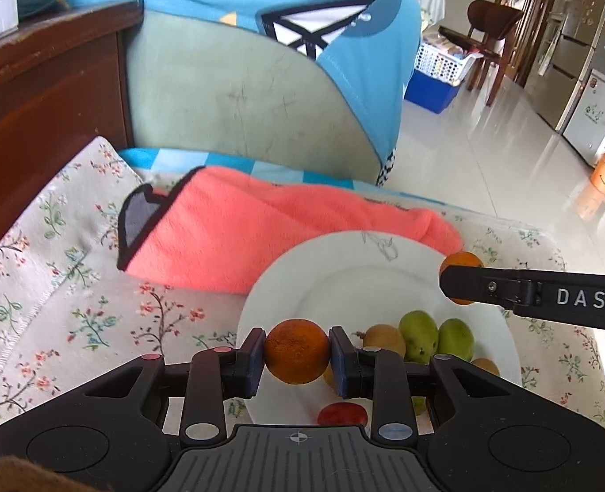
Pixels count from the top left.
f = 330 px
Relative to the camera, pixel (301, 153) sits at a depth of 36.0 centimetres.
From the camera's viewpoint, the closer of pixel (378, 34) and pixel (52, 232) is pixel (52, 232).
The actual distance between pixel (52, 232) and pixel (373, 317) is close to 26.1 centimetres.
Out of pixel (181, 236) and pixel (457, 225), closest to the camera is pixel (181, 236).
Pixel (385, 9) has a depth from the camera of 23.7 centimetres.
